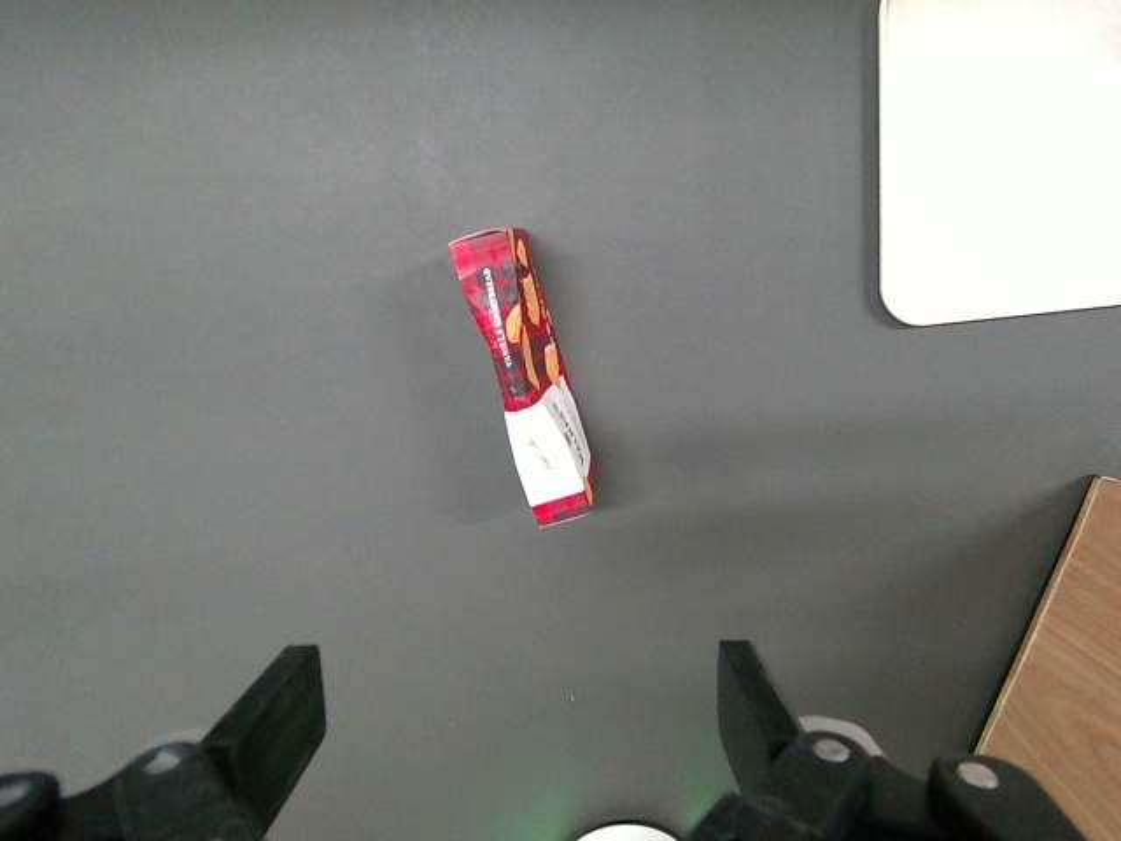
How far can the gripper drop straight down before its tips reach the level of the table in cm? I'd estimate 42.1 cm.
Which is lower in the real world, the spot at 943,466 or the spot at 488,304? It's the spot at 943,466.
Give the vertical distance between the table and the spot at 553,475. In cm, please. It's 9.4 cm up.
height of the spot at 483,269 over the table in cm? Its height is 9.4 cm.
